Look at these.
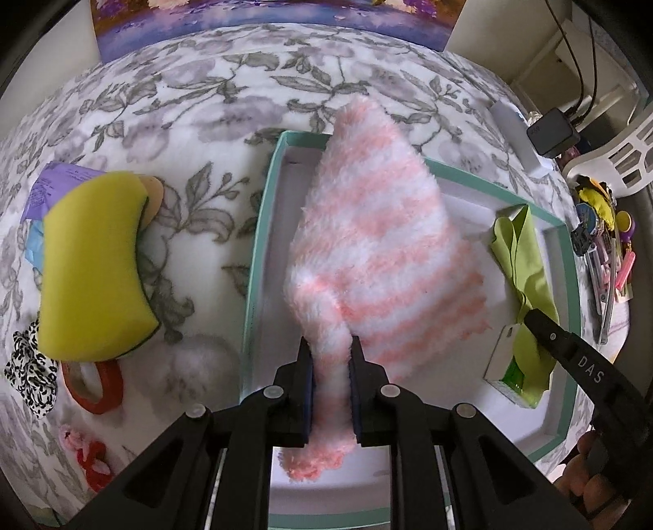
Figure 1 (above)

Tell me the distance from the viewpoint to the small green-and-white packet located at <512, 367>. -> 12.8 cm.
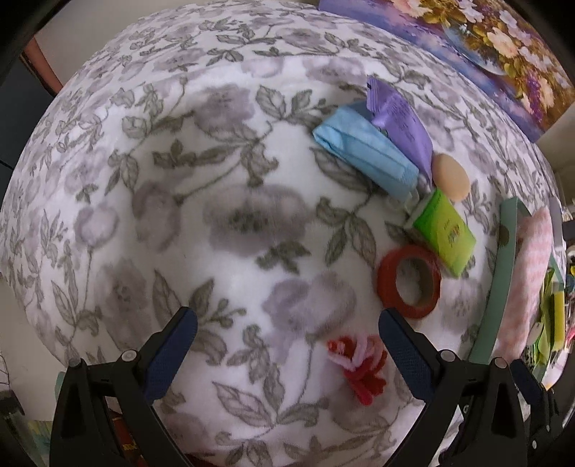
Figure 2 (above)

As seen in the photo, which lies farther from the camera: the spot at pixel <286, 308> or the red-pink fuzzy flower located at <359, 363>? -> The spot at pixel <286, 308>.
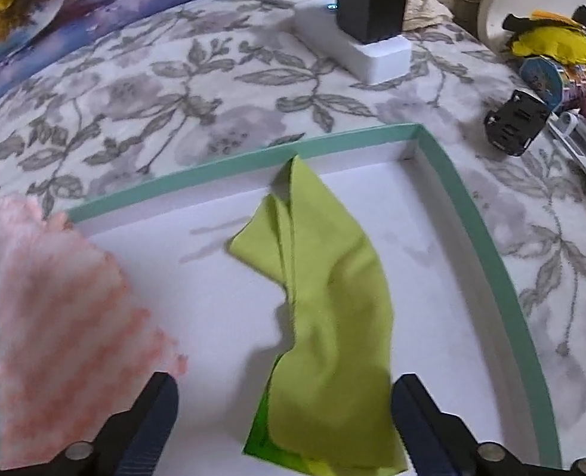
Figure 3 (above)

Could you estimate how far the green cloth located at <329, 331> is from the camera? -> 15.7 cm.
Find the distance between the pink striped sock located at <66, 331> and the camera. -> 14.8 cm.
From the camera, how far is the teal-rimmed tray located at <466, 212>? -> 18.1 cm.
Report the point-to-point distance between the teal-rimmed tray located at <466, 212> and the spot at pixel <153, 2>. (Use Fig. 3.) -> 42.6 cm.
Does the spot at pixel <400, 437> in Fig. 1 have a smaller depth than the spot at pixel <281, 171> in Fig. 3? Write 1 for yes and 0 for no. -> 1
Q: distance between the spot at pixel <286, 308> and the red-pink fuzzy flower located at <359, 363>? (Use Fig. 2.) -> 6.3 cm.
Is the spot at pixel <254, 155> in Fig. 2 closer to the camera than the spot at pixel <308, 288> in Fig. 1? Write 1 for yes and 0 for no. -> 0
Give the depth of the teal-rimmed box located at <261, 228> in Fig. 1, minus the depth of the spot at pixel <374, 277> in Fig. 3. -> -4.7 cm.
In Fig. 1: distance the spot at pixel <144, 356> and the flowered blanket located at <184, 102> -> 21.5 cm.
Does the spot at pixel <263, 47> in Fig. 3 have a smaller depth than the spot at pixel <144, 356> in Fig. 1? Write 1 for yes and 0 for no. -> 0
